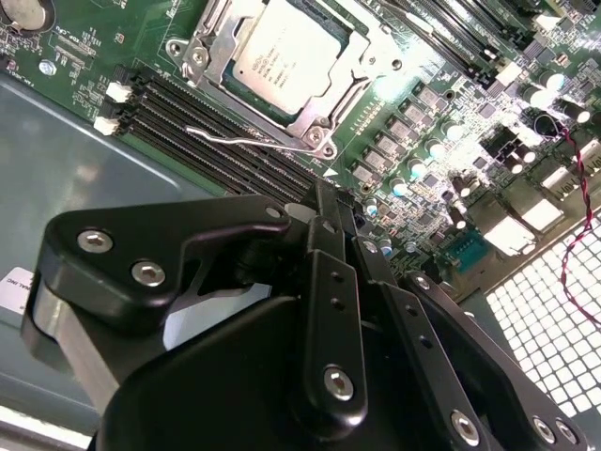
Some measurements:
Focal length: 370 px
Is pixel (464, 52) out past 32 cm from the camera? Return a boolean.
false

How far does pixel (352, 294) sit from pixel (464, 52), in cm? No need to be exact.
15

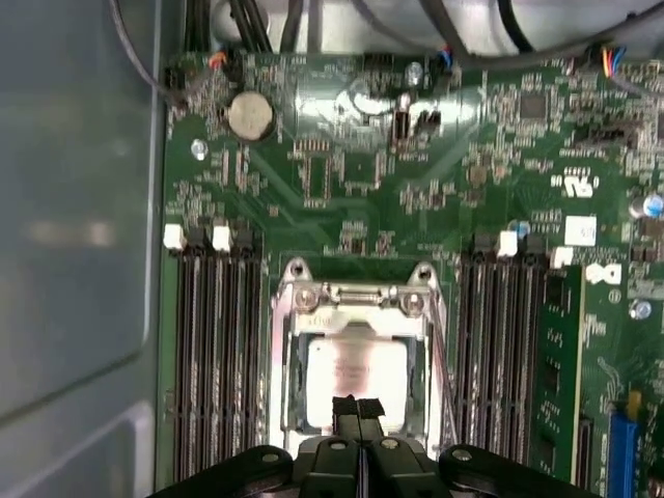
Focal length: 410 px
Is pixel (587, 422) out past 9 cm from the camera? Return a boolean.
true

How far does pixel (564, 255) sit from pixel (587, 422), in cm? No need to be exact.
7

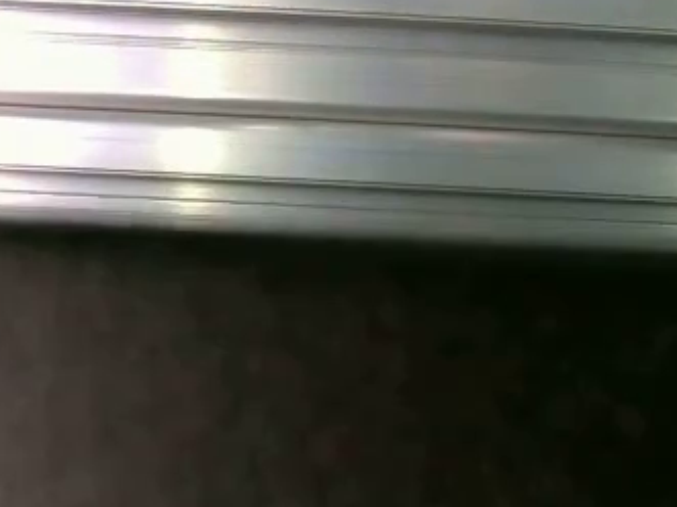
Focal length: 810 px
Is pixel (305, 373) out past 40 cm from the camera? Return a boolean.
false

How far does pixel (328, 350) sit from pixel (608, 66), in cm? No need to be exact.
10

